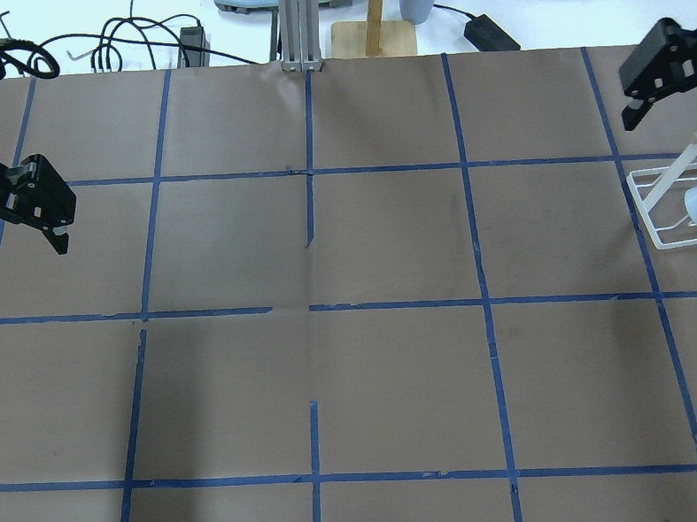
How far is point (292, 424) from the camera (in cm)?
81.6
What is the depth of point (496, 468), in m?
0.778
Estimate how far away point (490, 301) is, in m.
0.875
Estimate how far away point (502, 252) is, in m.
0.904
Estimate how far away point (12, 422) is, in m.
0.836
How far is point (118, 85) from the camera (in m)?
1.087
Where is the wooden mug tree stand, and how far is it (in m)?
(375, 36), 1.141 m
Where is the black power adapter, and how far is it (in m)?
(486, 35), 1.156 m
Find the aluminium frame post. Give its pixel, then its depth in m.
(298, 20), 0.973 m
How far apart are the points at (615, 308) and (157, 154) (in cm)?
73.1
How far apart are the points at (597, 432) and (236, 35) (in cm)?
96.5
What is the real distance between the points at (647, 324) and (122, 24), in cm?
109.5
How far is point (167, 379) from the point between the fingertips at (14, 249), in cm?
33.4
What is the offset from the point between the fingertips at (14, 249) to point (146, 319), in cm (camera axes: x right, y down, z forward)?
3.9, 6.6, 33.1
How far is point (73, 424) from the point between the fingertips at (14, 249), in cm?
34.0
